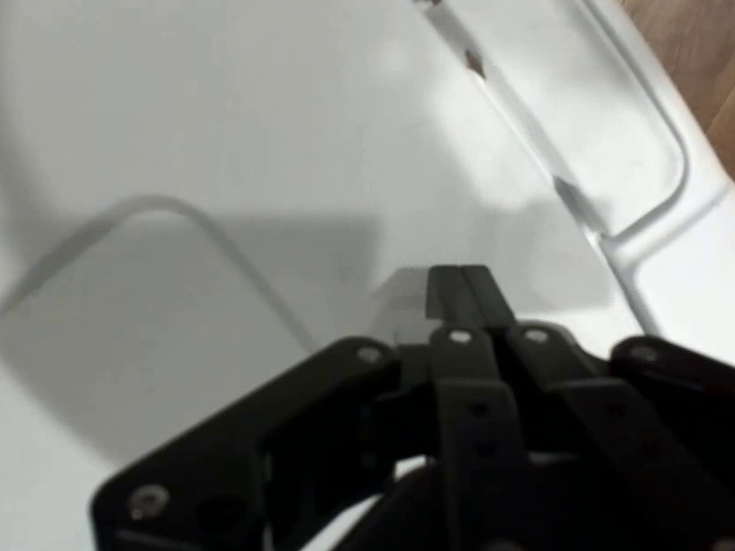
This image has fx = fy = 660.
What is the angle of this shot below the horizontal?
Roughly 74°.
